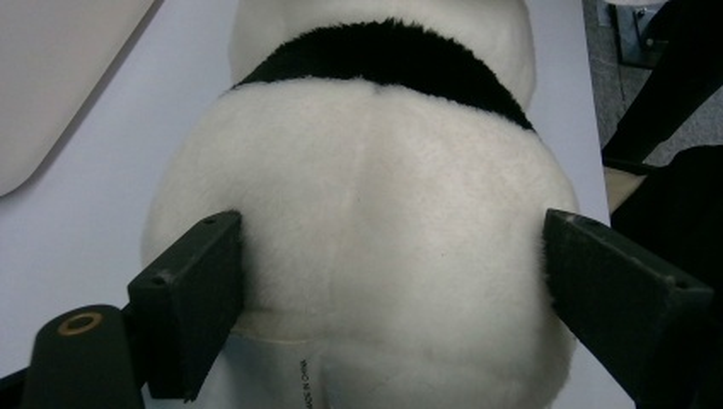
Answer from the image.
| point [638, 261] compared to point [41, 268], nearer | point [638, 261] |
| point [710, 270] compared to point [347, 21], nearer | point [347, 21] |
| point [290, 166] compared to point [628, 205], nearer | point [290, 166] |
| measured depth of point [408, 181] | 0.095 m |
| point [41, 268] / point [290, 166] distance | 0.184 m |
